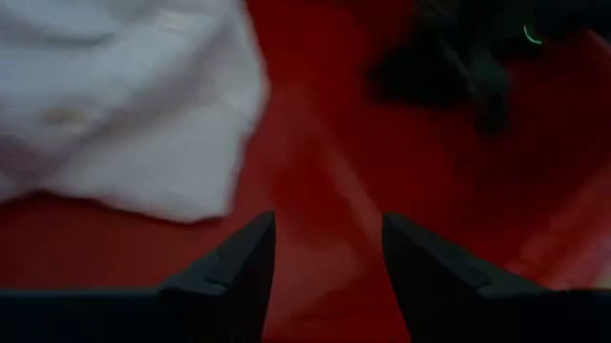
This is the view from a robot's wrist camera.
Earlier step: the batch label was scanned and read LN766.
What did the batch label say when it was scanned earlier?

LN766

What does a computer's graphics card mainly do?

A graphics card mainly produces the images shown on the screen.

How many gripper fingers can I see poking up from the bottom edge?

There are two gripper fingers at the bottom edge.

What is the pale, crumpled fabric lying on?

The fabric is lying on a red surface.

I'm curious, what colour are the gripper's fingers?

The gripper's fingers are black.

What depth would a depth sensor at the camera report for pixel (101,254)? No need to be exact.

Approx. 9 inches.

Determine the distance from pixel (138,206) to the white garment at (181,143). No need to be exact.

Approx. 2 inches.

